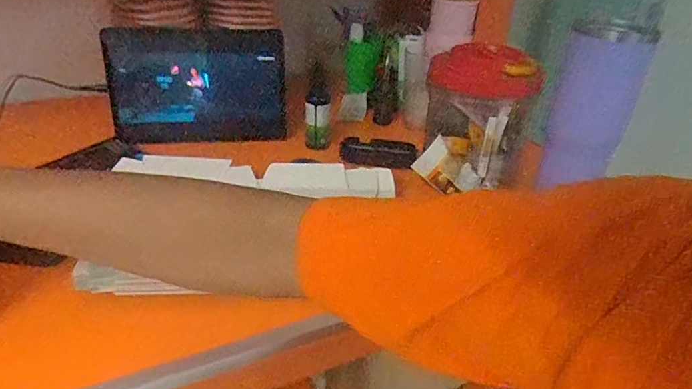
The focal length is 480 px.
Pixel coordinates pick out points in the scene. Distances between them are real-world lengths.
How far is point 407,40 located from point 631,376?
0.735 meters

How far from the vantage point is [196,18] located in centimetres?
68.7

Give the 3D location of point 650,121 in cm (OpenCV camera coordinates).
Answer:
(35.6, -8.5, 56.5)

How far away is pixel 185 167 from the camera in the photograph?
593 millimetres

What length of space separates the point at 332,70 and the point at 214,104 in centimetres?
25.0

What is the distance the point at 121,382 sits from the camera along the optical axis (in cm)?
37.8

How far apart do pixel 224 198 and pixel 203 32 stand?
0.433m

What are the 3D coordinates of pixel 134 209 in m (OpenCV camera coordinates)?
(-0.145, 0.010, 0.333)

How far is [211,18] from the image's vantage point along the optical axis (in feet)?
2.268

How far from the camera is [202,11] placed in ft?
2.258

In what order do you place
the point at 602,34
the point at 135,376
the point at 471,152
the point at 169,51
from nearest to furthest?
the point at 135,376 → the point at 602,34 → the point at 471,152 → the point at 169,51

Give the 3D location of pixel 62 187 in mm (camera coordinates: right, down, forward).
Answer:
(-190, -5, 327)

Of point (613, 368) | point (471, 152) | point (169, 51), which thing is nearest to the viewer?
point (613, 368)

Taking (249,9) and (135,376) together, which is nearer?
(135,376)

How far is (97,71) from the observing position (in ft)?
2.325

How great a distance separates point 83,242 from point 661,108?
1.949ft

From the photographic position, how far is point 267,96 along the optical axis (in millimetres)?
740

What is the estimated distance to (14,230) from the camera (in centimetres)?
33.1

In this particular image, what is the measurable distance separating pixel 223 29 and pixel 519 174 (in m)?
0.457

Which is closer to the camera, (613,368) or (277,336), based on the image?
(613,368)

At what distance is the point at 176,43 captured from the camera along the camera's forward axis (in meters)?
0.693

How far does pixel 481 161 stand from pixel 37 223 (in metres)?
0.468
